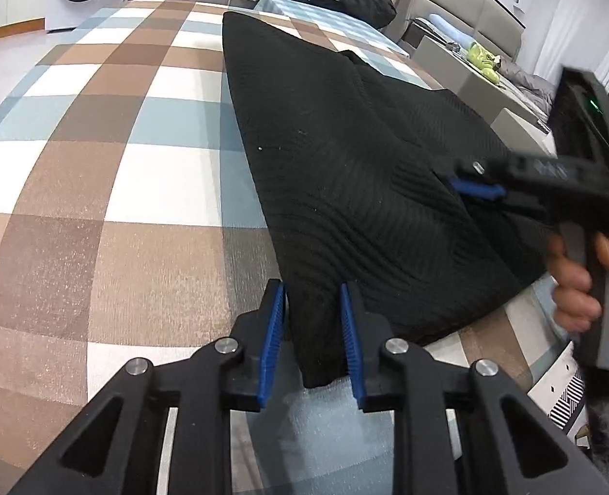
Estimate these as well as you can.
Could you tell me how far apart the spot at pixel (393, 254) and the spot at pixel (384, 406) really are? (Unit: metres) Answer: 0.106
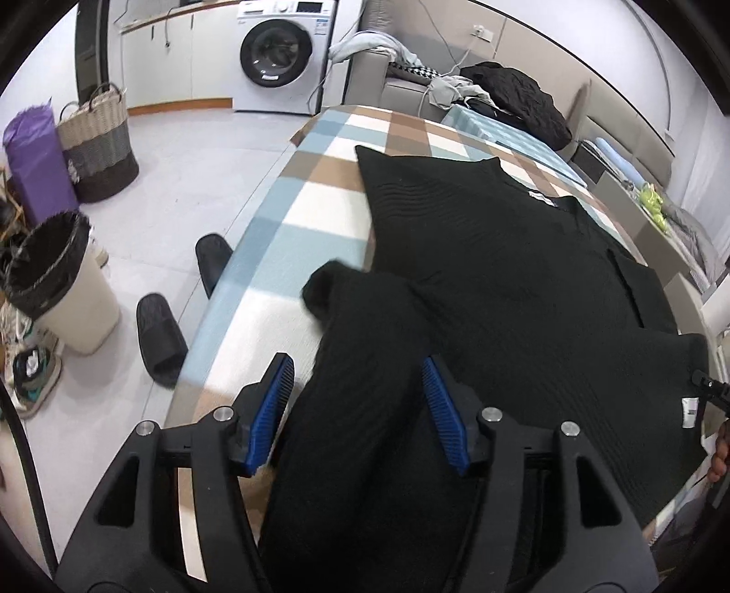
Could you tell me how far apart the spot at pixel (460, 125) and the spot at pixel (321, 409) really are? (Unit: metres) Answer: 1.496
